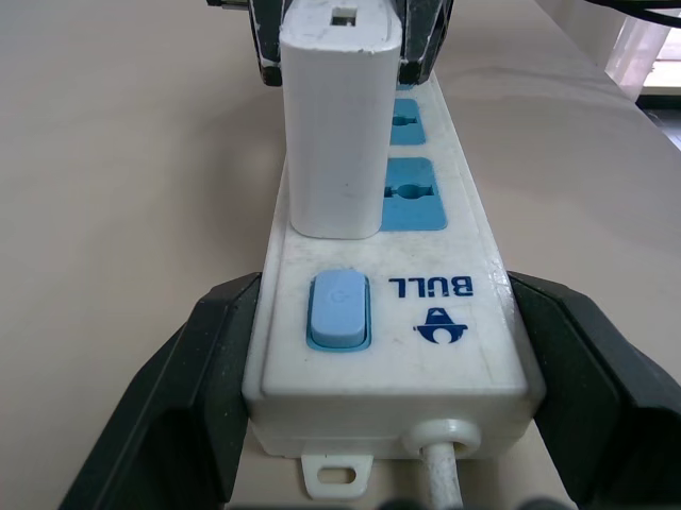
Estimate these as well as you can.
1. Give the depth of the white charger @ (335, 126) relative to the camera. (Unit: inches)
Roughly 3.3 inches
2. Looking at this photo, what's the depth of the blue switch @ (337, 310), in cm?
Roughly 8.5 centimeters
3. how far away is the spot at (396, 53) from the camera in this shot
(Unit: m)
Roughly 0.074 meters
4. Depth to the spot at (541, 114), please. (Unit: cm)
Roughly 21.2 centimeters
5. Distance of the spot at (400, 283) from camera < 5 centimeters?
No
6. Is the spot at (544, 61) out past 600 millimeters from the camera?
No
